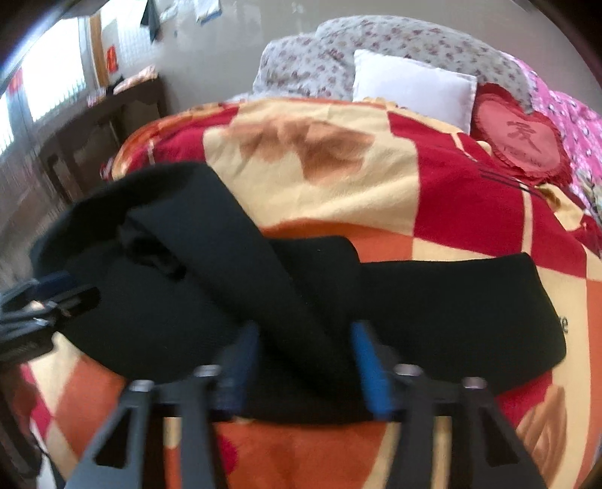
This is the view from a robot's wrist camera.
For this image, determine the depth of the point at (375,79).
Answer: 49.0 cm.
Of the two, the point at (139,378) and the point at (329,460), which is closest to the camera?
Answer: The point at (329,460).
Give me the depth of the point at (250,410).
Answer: 11.1 cm.
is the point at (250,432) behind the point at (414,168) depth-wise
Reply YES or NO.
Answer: NO.
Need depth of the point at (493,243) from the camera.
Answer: 16.2 cm.
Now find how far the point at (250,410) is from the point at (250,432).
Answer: 1.8 cm.
